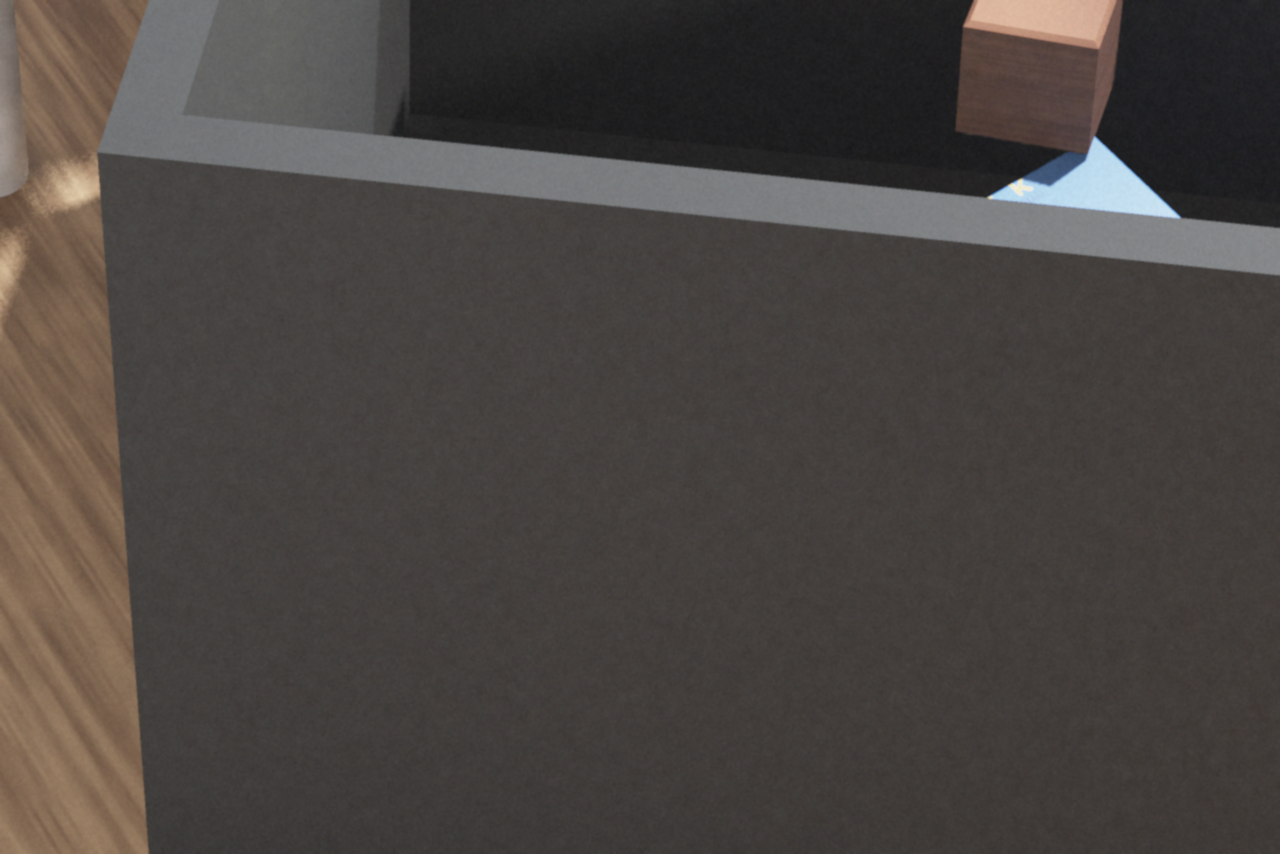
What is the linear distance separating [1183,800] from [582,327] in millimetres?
176

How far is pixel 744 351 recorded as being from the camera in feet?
2.536

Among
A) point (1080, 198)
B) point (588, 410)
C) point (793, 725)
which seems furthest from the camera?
point (1080, 198)

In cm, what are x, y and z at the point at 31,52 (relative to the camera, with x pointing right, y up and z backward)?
(-17.3, 10.7, -113.2)

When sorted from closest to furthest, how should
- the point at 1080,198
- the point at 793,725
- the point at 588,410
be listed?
the point at 588,410
the point at 793,725
the point at 1080,198

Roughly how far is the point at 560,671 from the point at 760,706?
0.043 metres

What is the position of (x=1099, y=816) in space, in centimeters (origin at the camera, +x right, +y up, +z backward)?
(9.8, -8.3, -85.2)

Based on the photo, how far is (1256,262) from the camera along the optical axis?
74.7 centimetres

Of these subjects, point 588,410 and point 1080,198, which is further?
point 1080,198

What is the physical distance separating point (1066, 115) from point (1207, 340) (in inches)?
9.47

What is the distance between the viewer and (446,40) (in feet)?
3.589

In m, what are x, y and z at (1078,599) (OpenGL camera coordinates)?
(0.089, -0.035, -0.809)

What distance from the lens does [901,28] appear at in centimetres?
107.3

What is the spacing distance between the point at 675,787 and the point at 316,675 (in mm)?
82

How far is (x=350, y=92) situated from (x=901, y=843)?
251mm

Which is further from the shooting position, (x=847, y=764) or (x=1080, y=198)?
(x=1080, y=198)

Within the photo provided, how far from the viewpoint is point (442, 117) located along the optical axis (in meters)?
1.113

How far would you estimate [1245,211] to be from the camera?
109.6 cm

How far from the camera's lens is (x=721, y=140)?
1.107 meters

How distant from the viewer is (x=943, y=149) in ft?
3.608

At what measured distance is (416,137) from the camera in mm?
1106

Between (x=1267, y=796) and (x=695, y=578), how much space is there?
5.22 inches
